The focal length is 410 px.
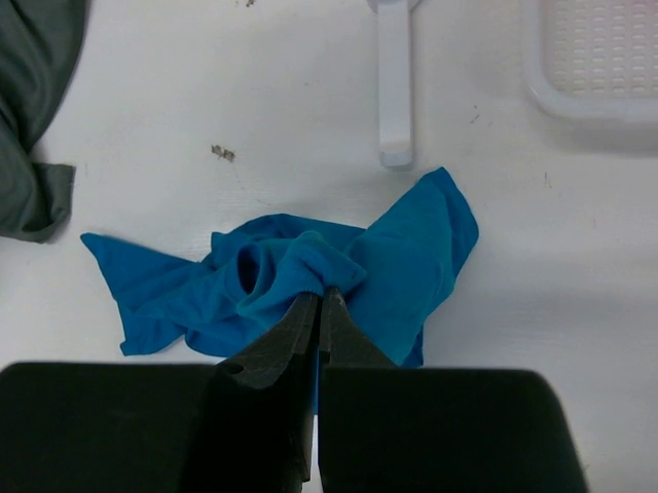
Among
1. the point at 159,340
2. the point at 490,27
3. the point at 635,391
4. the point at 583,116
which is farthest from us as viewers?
the point at 159,340

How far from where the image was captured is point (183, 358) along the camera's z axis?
0.429 meters

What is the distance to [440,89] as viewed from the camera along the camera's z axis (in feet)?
1.277

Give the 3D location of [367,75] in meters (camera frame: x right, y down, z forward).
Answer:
(0.030, -0.170, 0.406)

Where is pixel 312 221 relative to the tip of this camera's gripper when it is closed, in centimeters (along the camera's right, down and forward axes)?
(-1.9, -4.0, 23.7)

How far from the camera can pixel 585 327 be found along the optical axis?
1.152ft

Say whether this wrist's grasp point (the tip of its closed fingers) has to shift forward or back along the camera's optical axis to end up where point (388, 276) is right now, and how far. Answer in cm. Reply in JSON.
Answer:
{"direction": "forward", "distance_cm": 3.9}

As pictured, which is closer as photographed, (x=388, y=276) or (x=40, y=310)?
(x=388, y=276)

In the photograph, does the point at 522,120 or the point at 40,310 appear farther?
the point at 40,310

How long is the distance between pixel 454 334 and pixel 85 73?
1.681ft

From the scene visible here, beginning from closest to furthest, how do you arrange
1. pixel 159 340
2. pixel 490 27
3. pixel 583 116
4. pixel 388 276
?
pixel 388 276, pixel 583 116, pixel 490 27, pixel 159 340

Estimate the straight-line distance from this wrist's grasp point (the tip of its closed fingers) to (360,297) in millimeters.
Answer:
26

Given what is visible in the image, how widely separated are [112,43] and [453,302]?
485 mm

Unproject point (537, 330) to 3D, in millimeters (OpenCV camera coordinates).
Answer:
(178, 78, 359)

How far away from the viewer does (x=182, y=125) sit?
44.7 cm

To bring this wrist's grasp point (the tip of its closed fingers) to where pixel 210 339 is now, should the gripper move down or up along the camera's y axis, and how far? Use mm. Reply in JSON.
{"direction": "down", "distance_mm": 78}

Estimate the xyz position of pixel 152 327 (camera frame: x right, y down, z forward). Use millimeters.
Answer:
(-195, 88, 422)

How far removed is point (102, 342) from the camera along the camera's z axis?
451mm

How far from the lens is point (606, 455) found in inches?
13.46

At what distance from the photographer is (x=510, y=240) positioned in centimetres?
36.8

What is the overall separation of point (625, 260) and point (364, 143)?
0.258 metres

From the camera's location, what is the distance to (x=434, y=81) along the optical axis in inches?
15.40

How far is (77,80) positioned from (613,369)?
0.644m

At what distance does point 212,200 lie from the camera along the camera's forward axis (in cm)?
43.3

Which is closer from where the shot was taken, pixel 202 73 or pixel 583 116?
pixel 583 116

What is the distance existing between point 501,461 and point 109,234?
508 mm

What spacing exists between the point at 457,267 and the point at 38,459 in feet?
1.150
